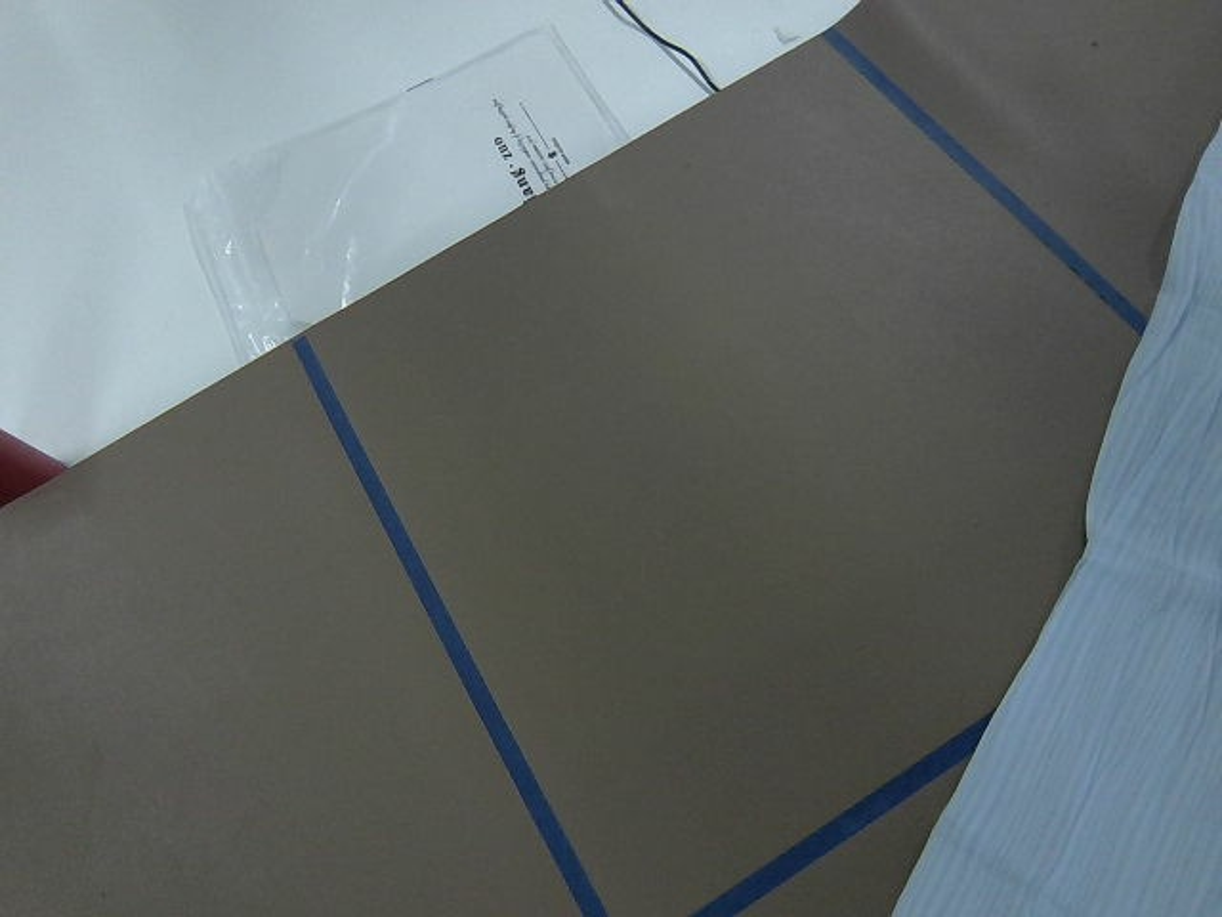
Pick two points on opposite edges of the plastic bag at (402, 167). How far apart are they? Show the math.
Physical size ≈ 35.2 cm
Endpoints: (208, 280), (577, 67)
Size in the image = √((577 - 208)² + (280 - 67)²) = 426 px
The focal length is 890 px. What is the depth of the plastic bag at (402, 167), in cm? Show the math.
Distance = focal length · physical size / size in the image = 890 · 35.2 / 426 = 73.5 cm
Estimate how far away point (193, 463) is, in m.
0.531
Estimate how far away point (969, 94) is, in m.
0.555
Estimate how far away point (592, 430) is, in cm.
50.2
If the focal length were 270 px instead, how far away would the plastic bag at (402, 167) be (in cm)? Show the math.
Distance = focal length · physical size / size in the image = 270 · 35.2 / 426 = 22.3 cm
